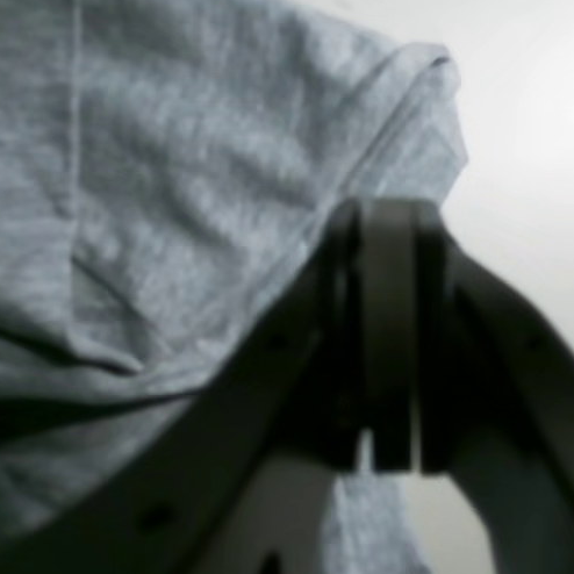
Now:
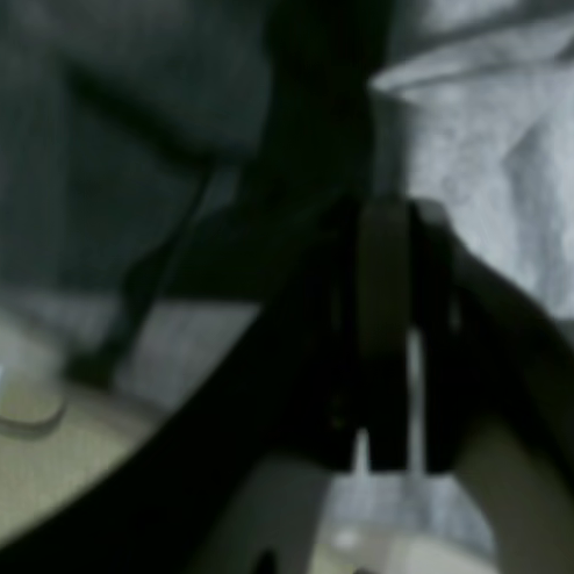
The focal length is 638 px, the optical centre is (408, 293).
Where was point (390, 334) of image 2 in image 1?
moved
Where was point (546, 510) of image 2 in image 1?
on the gripper
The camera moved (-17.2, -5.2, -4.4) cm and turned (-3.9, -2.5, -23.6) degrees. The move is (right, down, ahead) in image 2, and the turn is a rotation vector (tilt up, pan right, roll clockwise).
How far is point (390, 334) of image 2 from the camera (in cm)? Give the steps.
Match in image 1: it moved, so can't triangulate
Estimated depth ≈ 9.5 cm
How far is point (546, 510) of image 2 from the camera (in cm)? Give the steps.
Match in image 1: it moves with the camera, so can't triangulate
Estimated depth ≈ 6.9 cm
